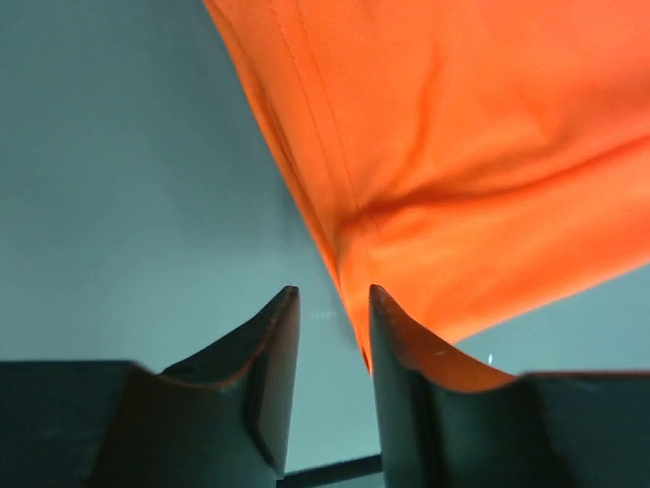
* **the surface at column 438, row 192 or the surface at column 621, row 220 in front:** The surface at column 438, row 192.
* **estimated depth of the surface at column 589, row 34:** 142mm.
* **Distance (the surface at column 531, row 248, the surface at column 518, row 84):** 89mm.
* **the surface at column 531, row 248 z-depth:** 203mm.
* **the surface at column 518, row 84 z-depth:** 149mm.
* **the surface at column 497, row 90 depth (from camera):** 149mm.
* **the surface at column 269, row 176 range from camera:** 148mm.
